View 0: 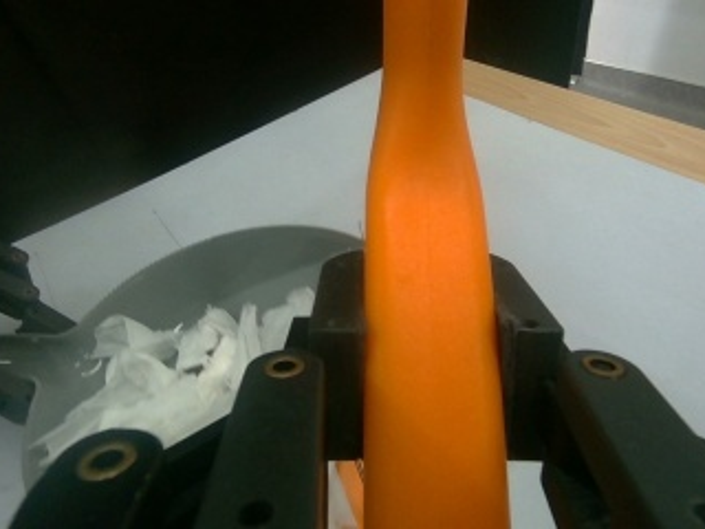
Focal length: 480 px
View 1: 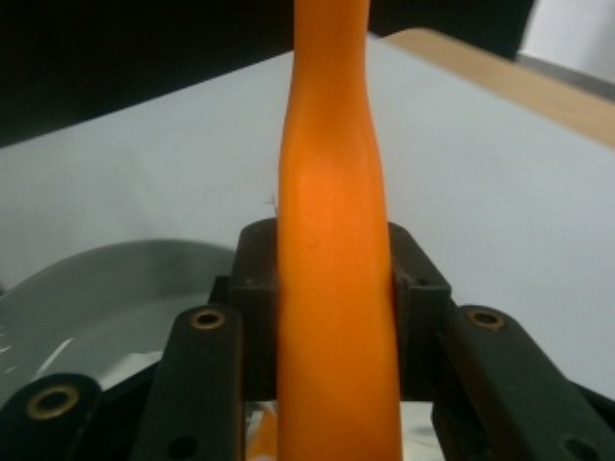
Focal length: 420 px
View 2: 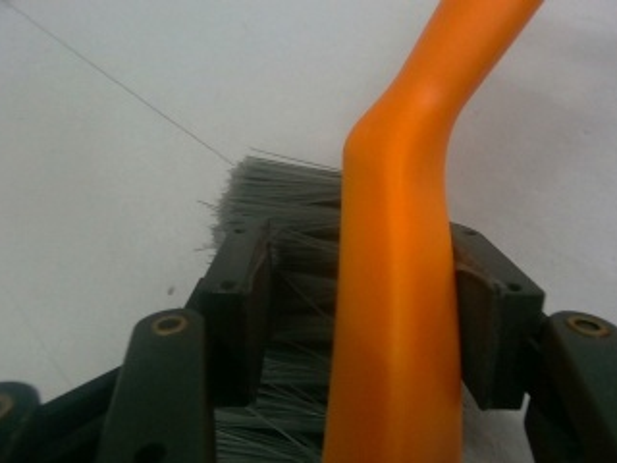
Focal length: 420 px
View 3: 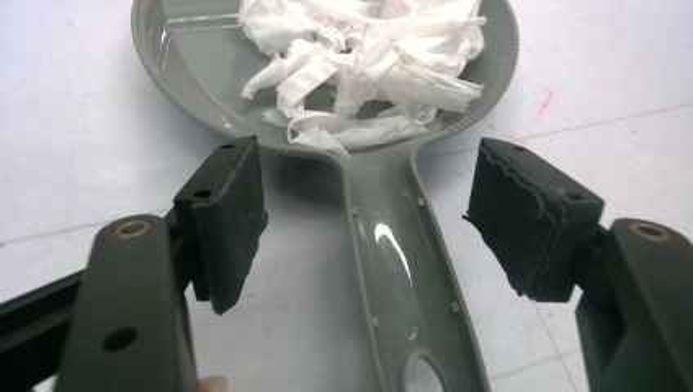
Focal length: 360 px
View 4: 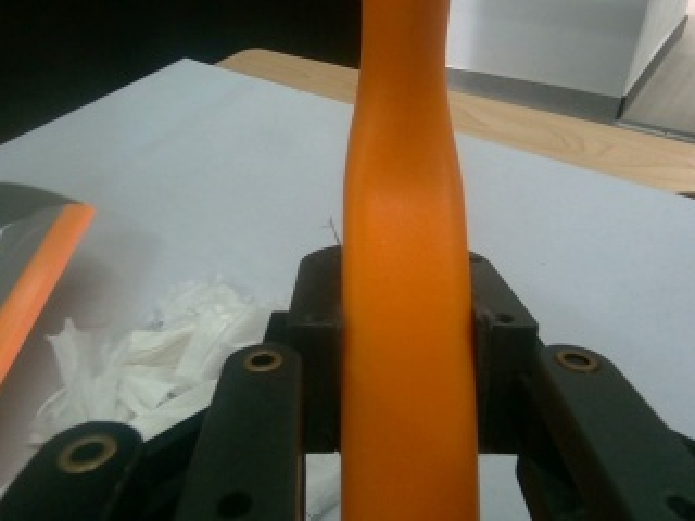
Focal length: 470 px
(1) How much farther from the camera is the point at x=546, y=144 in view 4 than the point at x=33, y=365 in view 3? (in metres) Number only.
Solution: 0.319
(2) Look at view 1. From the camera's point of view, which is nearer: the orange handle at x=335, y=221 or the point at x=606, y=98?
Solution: orange handle at x=335, y=221
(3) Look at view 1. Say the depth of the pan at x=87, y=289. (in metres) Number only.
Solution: 0.234
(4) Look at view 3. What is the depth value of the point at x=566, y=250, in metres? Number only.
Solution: 0.077
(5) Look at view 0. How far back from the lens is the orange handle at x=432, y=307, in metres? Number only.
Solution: 0.080
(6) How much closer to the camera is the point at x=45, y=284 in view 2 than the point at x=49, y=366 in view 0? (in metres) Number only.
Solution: 0.074
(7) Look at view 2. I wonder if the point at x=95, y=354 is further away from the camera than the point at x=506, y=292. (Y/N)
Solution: Y
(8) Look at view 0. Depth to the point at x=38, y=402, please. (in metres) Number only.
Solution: 0.219
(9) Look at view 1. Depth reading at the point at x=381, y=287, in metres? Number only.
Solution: 0.080
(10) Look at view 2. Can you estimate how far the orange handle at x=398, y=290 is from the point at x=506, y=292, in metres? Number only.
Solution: 0.019
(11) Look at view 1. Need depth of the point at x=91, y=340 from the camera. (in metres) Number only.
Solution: 0.220
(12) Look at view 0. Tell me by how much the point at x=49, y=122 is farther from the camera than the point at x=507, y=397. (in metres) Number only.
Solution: 0.854
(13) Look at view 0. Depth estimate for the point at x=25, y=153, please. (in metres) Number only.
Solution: 0.955
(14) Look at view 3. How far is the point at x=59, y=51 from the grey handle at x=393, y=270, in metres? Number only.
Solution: 0.199
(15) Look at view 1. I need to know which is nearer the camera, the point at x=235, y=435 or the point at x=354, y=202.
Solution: point at x=235, y=435
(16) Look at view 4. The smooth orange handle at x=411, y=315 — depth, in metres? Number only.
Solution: 0.079
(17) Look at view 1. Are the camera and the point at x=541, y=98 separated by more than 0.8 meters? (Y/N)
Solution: N
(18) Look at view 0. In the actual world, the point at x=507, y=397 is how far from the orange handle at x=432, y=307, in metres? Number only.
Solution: 0.019
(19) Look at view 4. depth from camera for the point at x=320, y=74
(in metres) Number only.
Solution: 0.538
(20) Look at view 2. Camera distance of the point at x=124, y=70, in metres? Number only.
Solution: 0.193
